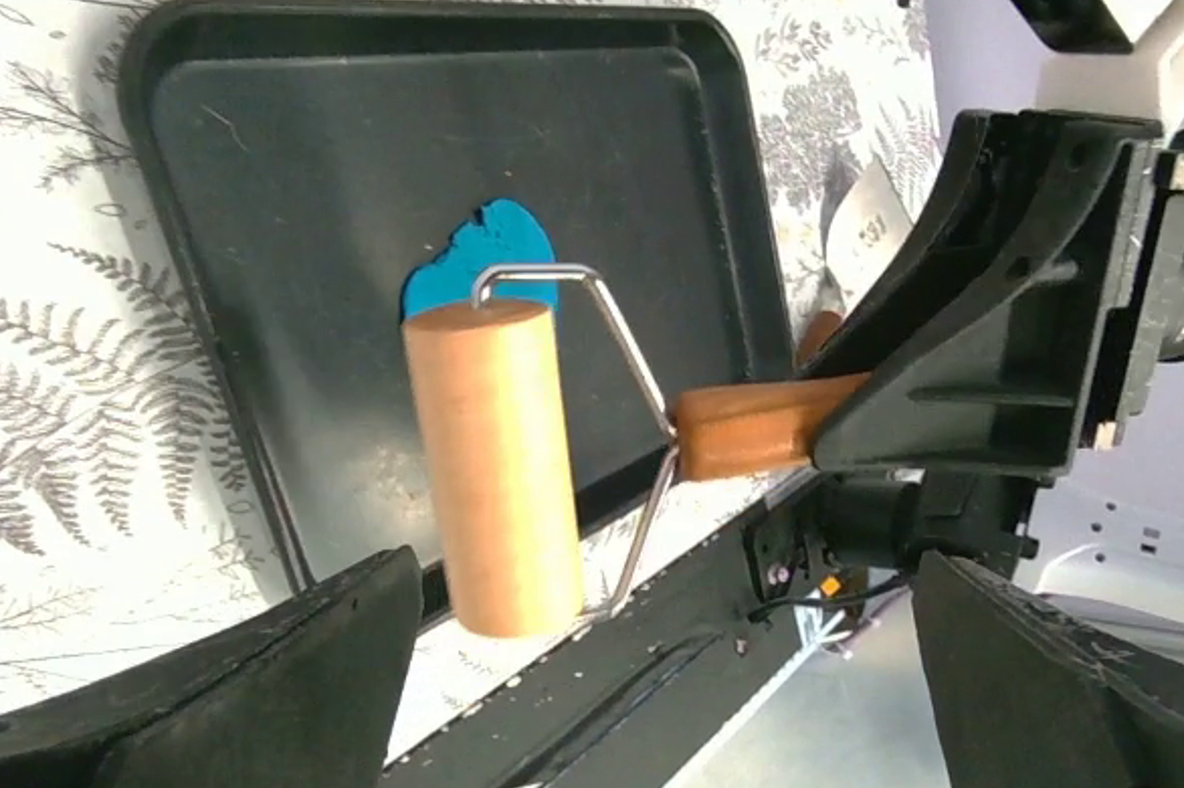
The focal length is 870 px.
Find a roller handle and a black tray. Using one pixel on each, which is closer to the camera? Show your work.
Roller handle: at (744, 425), depth ≈ 25.7 cm
Black tray: at (334, 122), depth ≈ 34.2 cm
Depths: 25.7 < 34.2
Closer to the camera: roller handle
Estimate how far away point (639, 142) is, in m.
0.476
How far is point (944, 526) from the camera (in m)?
0.538
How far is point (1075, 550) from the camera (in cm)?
50.7
